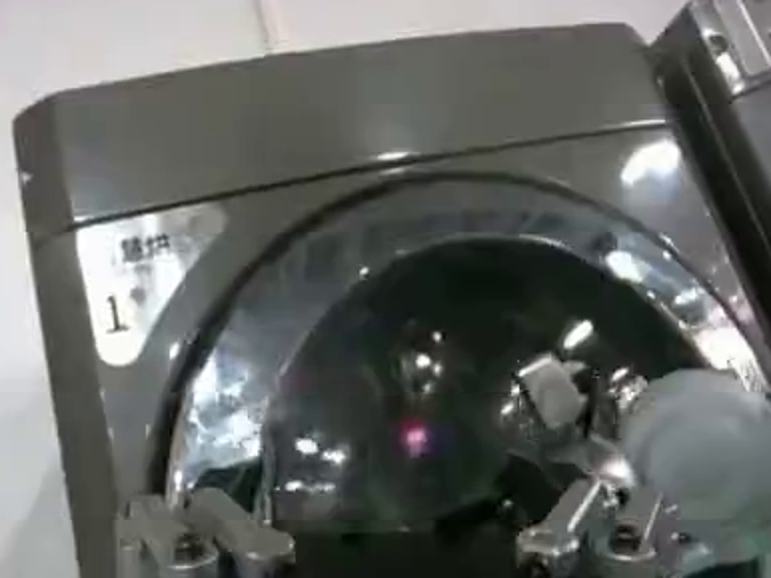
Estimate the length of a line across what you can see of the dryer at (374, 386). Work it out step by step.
Physical size ~ 57.7 cm
Edges: (59, 426), (762, 338)
Size in the image = sqrt((762 - 59)**2 + (426 - 338)**2) = 708 px
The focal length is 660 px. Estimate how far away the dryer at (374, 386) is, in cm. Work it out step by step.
Distance = focal length * physical size / size in the image = 660 * 57.7 / 708 = 53.8 cm
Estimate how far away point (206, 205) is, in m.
0.528
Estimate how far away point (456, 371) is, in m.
0.550
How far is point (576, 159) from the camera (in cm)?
59.2
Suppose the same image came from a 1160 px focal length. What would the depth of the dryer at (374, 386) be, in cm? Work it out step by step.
Distance = focal length * physical size / size in the image = 1160 * 57.7 / 708 = 94.5 cm
